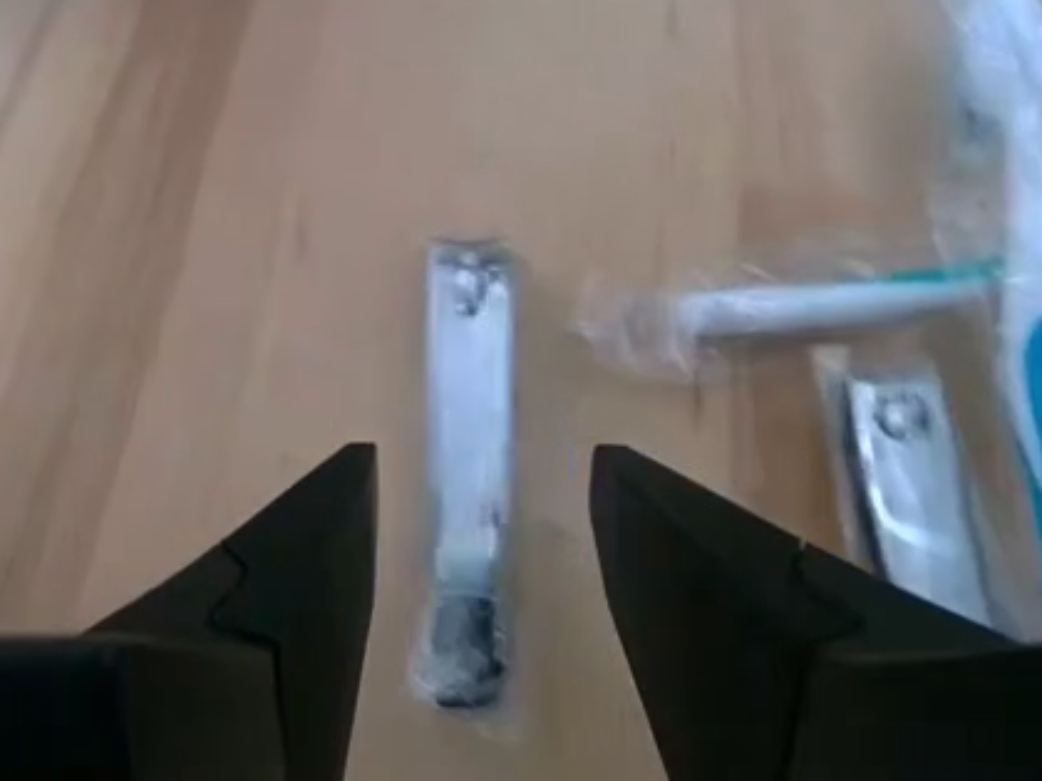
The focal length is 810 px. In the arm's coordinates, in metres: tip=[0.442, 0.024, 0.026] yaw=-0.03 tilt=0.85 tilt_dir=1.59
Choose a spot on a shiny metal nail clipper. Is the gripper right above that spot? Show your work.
Shiny metal nail clipper: pixel (462, 665)
Where the gripper would land: (487, 537)
Offset right in the picture ≈ -0.005 m
Offset up in the picture ≈ -0.019 m
Picture right, in the arm's axes = (cos(yaw), sin(yaw)) = (cos(-0.03), sin(-0.03)) = (1.000, -0.030)
Picture up, in the arm's axes = (-sin(yaw), cos(yaw)) = (0.030, 1.000)
Move = offset right × picture right + offset up × picture up = -0.005 × (1.000, -0.030) + (-0.019) × (0.030, 1.000) = (-0.006, -0.019) m
Target = tip + move = (0.442, 0.024) + (-0.006, -0.019) = (0.436, 0.005) m
Distance to move = √((-0.006)² + (-0.019)²) = 0.01992 m
Lined up (within 0.02 m)? 0.01992 < 0.02, so yes
